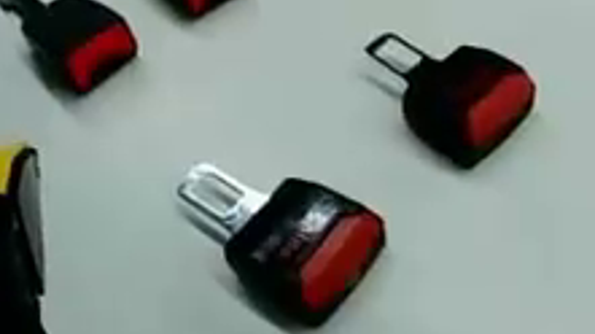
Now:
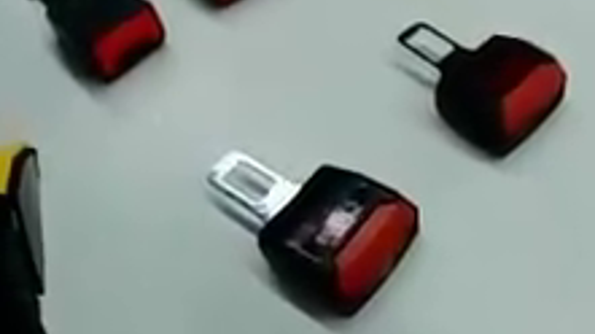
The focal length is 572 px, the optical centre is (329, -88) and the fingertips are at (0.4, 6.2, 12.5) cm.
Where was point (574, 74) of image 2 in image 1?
[541, 84]
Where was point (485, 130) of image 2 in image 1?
[453, 141]
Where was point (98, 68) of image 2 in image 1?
[71, 81]
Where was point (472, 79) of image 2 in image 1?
[439, 90]
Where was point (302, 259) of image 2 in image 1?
[268, 272]
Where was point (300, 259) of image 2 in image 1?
[265, 272]
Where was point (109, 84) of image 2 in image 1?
[82, 97]
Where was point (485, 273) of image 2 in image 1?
[453, 283]
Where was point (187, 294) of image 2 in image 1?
[159, 304]
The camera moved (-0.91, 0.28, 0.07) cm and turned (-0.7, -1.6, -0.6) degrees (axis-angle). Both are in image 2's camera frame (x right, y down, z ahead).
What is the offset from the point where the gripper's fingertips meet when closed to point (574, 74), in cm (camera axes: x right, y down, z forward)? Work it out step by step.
Match in image 1: (541, 84)
Lens distortion: too large to triangulate
Depth: about 26.8 cm
Right of the camera: about 12.7 cm
Down from the camera: about 8.3 cm
Offset = (right, down, depth) - fingertips = (12.7, 8.3, 26.8) - (0.4, 6.2, 12.5) = (12.3, 2.1, 14.3) cm
Between the fingers? no
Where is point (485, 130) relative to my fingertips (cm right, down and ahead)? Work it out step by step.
Match in image 1: (453, 141)
Lens distortion: too large to triangulate
Depth: about 23.2 cm
Right of the camera: about 6.9 cm
Down from the camera: about 9.6 cm
Offset = (right, down, depth) - fingertips = (6.9, 9.6, 23.2) - (0.4, 6.2, 12.5) = (6.5, 3.4, 10.7) cm
Between the fingers? no
